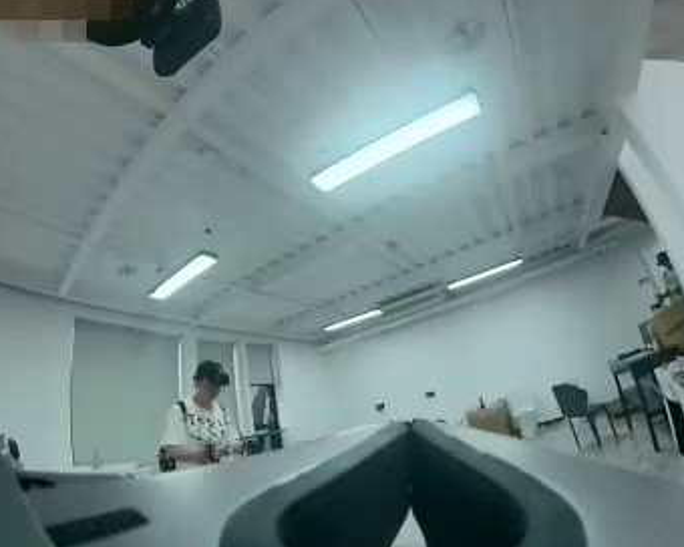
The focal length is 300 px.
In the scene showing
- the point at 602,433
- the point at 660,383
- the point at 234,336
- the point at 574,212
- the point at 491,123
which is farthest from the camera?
the point at 234,336

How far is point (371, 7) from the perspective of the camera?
48.35 inches

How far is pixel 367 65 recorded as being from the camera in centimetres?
153.1

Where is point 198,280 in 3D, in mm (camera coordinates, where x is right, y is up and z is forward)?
(-1664, -78, 3480)

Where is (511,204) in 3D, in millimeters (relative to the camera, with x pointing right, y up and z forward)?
(1679, 716, 2681)

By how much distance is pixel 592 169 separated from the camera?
86.85 inches

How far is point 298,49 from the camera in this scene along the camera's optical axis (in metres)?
1.417

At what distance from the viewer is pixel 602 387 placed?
313.9cm

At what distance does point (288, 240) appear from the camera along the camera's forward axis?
10.104 feet

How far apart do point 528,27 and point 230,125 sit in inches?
74.46

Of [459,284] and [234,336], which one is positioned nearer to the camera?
[459,284]

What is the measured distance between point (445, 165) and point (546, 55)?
1.159 m

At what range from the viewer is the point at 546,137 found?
2.017m

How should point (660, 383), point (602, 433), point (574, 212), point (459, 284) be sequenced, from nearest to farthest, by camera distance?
point (660, 383)
point (602, 433)
point (574, 212)
point (459, 284)

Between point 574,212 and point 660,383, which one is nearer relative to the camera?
point 660,383

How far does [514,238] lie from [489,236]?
0.319m

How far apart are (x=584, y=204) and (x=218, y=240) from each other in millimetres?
4029

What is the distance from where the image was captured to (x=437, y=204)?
251.2cm

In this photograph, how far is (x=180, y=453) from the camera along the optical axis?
1.530 m

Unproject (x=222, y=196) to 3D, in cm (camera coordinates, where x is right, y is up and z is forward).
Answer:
(-95.1, 60.0, 236.3)

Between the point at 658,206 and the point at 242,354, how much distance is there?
18.284 feet

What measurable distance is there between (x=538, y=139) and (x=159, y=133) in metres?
2.725

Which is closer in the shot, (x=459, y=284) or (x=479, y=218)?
(x=479, y=218)
